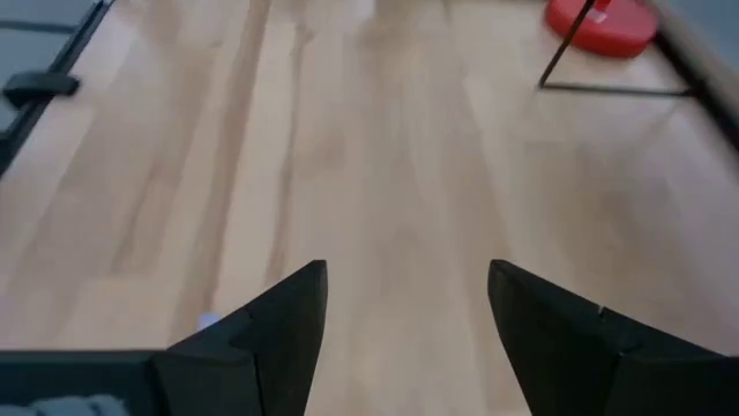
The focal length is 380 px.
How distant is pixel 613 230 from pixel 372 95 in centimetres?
27.0

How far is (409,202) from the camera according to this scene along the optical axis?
0.331m

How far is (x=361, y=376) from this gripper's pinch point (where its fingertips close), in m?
0.170

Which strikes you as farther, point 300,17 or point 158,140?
point 300,17

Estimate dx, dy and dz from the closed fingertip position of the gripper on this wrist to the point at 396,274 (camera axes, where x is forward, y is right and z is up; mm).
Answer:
(184, 10, -32)

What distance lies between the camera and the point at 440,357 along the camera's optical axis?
26.2 centimetres

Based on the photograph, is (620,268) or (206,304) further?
(620,268)

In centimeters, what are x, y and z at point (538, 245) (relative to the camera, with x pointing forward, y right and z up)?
(32.1, 14.5, -3.1)

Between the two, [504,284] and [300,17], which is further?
[300,17]

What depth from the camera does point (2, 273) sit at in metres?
0.261

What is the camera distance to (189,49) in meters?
0.415

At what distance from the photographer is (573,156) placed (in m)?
0.384

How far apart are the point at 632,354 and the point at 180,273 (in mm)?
284

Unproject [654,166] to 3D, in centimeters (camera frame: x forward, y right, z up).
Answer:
(39.0, 29.9, 4.5)

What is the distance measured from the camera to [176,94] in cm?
37.5

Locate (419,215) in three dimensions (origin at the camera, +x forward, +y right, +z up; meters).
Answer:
(0.325, 0.043, -0.005)

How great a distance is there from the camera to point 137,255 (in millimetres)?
278

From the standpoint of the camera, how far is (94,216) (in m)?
0.292

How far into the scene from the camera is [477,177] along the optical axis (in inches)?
14.02

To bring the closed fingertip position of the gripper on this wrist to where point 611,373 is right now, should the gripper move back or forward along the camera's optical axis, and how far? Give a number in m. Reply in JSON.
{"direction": "back", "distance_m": 0.050}

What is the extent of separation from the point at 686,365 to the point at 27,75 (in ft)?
1.658

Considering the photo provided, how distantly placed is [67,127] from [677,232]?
571mm

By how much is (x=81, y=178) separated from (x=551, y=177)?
42.4 cm

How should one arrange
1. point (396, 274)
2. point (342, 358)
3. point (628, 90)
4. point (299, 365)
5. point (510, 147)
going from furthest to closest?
1. point (628, 90)
2. point (510, 147)
3. point (396, 274)
4. point (342, 358)
5. point (299, 365)

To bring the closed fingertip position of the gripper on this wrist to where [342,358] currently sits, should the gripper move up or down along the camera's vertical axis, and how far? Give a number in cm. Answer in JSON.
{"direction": "down", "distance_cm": 8.4}

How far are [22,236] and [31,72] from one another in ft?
0.618

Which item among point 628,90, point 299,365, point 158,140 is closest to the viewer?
point 299,365
